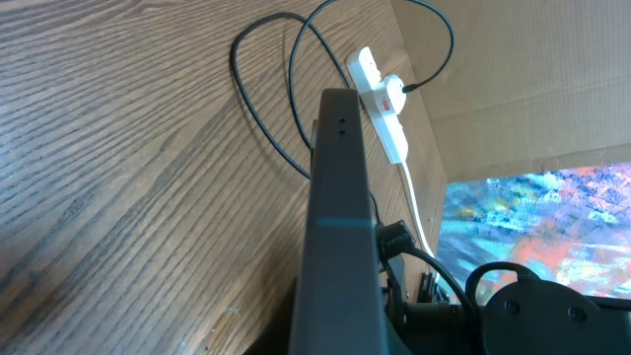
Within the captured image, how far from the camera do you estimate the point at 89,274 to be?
0.178 meters

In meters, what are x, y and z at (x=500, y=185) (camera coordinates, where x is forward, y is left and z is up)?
(0.922, -0.532, -0.022)

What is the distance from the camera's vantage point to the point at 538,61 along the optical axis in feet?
2.283

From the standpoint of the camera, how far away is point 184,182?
0.773ft

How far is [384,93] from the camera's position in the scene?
483 millimetres

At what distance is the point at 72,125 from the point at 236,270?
0.500ft

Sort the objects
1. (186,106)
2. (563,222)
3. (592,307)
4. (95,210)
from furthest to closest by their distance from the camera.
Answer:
(563,222), (186,106), (95,210), (592,307)

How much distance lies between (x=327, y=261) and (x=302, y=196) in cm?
28.3

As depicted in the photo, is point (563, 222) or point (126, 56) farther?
point (563, 222)

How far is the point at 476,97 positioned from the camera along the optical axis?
2.597 feet

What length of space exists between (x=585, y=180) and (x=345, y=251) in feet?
3.310

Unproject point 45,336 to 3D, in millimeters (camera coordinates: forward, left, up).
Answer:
(160, 136, -80)

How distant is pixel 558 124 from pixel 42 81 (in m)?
0.932

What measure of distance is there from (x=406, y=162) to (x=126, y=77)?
1.794 ft

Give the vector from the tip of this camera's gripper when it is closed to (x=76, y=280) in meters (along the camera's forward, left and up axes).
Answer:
(0.078, 0.130, -0.022)

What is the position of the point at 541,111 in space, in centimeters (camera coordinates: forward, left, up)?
(75.3, -53.4, 15.7)

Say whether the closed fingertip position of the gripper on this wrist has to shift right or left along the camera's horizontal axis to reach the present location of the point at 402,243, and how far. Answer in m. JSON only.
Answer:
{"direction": "right", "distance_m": 0.065}

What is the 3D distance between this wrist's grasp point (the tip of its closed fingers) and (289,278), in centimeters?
23.1

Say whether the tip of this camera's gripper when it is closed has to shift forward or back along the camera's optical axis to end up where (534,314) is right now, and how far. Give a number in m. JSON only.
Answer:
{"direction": "forward", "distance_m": 0.068}

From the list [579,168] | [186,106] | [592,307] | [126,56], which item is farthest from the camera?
[579,168]

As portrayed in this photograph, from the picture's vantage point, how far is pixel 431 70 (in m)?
0.800

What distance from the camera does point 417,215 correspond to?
0.638 m

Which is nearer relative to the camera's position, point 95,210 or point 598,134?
point 95,210

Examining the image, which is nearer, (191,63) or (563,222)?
(191,63)

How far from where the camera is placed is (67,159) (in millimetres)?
178

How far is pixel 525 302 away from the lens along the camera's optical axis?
0.551ft

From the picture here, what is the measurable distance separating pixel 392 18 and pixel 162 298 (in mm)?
751
